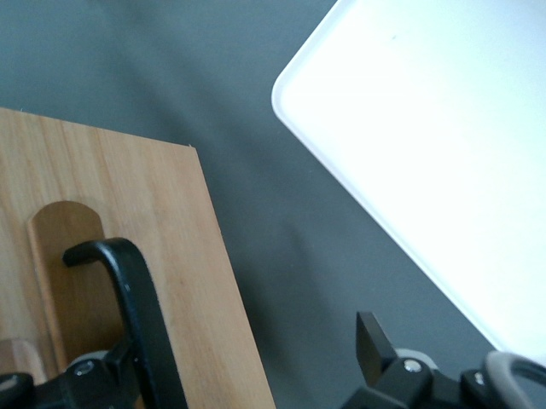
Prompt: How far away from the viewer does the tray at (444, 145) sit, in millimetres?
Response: 313 mm

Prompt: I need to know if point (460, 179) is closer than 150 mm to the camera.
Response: no

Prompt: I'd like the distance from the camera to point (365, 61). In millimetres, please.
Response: 340 mm

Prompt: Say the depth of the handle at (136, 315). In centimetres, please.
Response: 11.3 cm

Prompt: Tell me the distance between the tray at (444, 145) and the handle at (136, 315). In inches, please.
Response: 12.0 in

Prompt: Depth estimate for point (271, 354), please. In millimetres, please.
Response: 408 mm

